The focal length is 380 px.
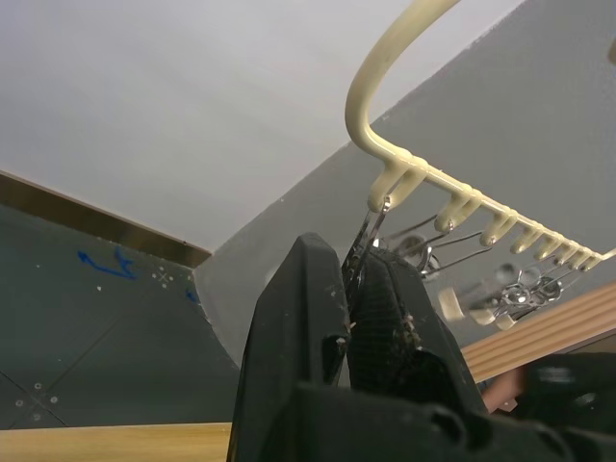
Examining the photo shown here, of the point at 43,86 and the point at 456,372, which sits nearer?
the point at 456,372

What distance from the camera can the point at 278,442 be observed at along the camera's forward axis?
0.049 meters

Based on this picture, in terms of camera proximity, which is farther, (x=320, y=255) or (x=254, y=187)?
(x=254, y=187)

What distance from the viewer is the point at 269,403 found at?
60mm

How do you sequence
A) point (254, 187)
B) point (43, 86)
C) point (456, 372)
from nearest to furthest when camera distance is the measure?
point (456, 372) < point (43, 86) < point (254, 187)

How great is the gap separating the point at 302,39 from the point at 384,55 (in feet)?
2.230

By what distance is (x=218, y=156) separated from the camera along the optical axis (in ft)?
2.797

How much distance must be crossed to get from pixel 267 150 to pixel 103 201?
398 millimetres

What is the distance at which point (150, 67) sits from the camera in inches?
25.77

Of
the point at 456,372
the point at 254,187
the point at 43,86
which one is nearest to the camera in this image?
the point at 456,372

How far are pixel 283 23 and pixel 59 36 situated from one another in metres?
0.353

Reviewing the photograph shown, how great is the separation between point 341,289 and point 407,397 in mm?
22

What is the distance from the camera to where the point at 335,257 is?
0.079 m

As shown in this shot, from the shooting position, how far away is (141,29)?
0.599 m

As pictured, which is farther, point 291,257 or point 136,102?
point 136,102

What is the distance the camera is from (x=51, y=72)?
62.1cm

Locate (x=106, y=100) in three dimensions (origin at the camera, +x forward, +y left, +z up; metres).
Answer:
(0.689, 0.366, 0.236)

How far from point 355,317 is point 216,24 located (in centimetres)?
67.4

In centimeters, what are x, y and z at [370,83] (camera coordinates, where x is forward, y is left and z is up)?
(7.9, -1.3, 3.1)

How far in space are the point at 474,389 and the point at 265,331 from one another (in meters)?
0.037

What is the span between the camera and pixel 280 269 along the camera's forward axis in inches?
3.22

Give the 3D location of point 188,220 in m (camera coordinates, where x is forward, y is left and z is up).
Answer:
(1.016, 0.316, 0.024)

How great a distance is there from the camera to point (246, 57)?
67.9cm
